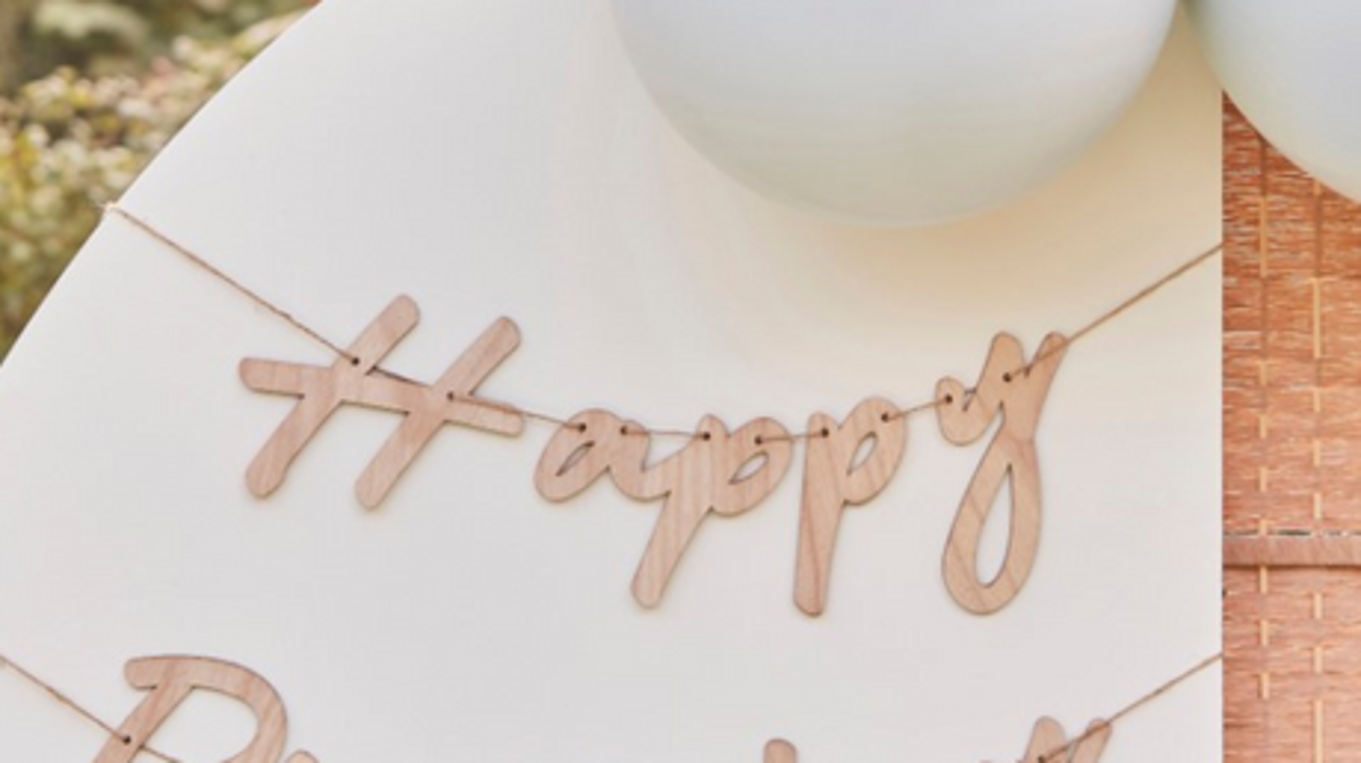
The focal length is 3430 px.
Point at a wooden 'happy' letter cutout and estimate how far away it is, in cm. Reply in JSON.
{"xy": [998, 468], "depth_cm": 239.6}
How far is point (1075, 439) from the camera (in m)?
2.408
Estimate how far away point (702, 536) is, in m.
2.393
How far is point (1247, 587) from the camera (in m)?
2.462
